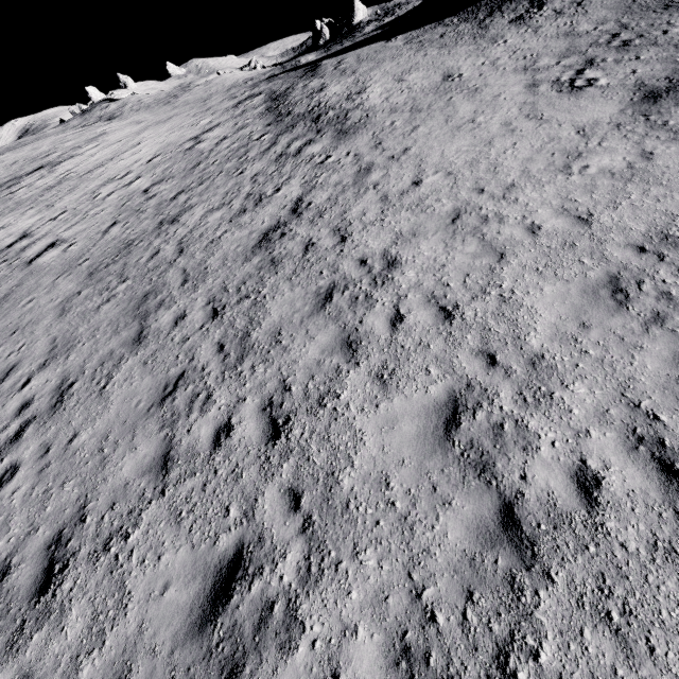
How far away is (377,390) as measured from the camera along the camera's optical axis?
6234mm

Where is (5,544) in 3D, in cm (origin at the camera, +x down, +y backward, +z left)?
(360, -595, 585)

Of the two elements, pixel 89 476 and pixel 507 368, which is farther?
pixel 89 476

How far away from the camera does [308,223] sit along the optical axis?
10.8m

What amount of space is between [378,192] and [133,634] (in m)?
11.5

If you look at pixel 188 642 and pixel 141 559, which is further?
pixel 141 559

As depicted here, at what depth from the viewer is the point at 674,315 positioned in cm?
580

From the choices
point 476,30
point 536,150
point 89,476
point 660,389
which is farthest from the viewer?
point 476,30

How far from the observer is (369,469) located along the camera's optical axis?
534cm

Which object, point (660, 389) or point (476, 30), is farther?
point (476, 30)

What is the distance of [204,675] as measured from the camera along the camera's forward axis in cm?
415

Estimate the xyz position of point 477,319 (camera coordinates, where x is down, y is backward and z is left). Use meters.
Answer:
(-0.39, -6.74, -2.75)

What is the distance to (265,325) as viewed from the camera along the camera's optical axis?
8.15 metres

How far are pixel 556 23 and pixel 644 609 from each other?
24574 mm

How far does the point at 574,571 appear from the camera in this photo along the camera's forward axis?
396cm

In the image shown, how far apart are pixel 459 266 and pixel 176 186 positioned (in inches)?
550

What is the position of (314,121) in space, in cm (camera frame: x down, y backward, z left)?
(-1081, -1683, 124)

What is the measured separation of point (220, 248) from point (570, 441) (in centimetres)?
1047

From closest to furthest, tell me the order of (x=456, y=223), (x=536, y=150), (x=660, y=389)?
(x=660, y=389) < (x=456, y=223) < (x=536, y=150)

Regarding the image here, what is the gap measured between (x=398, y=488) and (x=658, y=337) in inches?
196

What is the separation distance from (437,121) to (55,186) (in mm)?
22069

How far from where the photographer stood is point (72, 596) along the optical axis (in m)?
5.09

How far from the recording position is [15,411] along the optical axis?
830 centimetres
